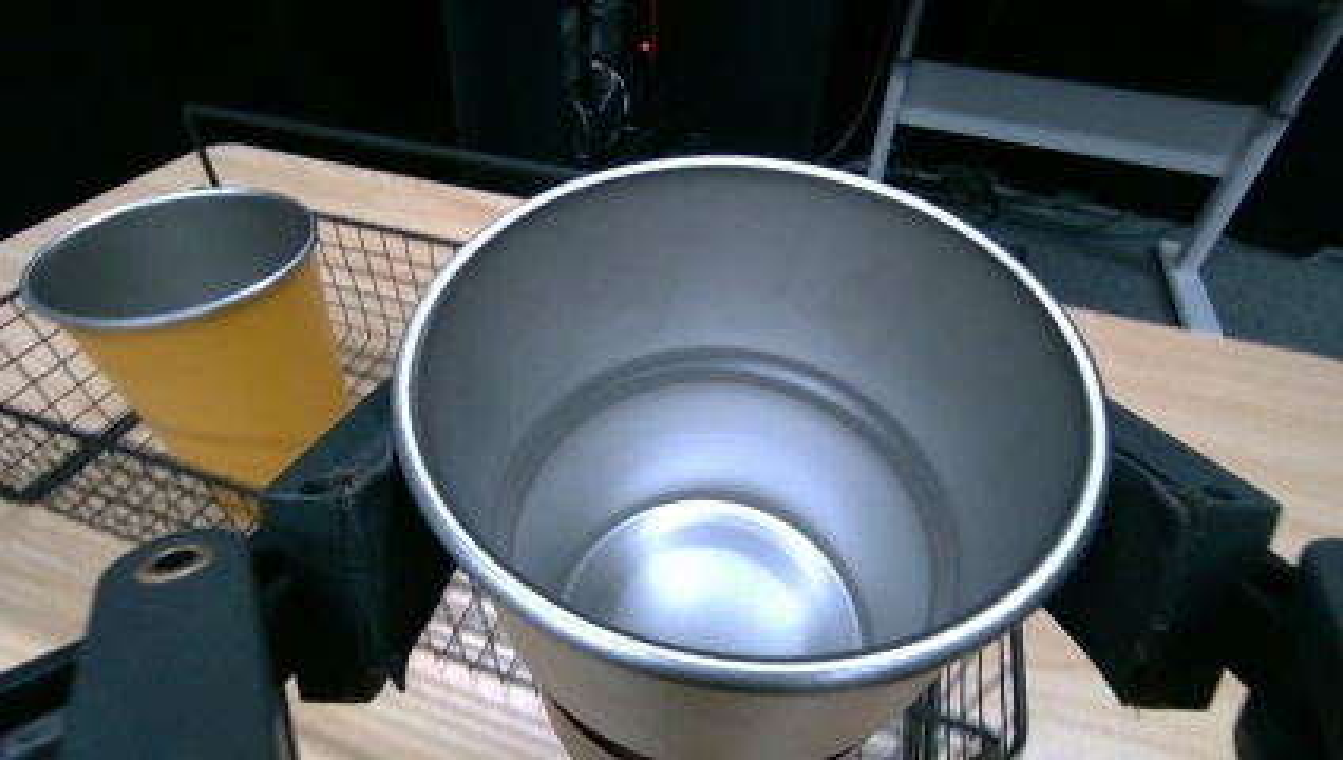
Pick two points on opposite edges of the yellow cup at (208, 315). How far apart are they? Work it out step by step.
Actual size: about 8.5 cm
Endpoints: (124, 398), (312, 214)
Size in the image = sqrt((312 - 124)^2 + (398 - 214)^2) = 263 px
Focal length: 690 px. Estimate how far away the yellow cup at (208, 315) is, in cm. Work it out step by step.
Distance = focal length * actual size / size in the image = 690 * 8.5 / 263 = 22.3 cm
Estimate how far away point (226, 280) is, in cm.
27.3
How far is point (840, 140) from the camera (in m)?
1.92
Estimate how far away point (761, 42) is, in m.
1.51
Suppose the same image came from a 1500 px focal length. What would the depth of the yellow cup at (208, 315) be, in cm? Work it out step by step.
Distance = focal length * actual size / size in the image = 1500 * 8.5 / 263 = 48.5 cm
